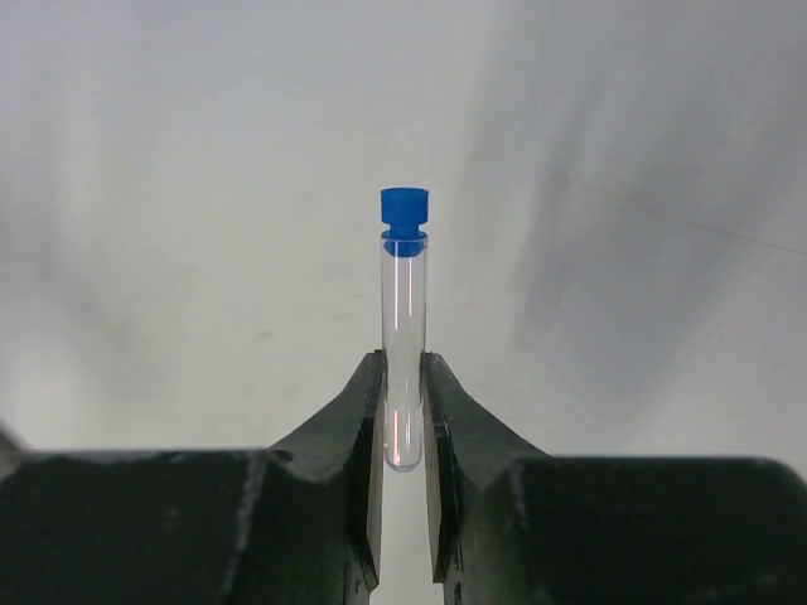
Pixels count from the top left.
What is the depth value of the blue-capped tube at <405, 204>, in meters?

~0.128 meters

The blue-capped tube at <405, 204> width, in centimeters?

~1.3 centimeters

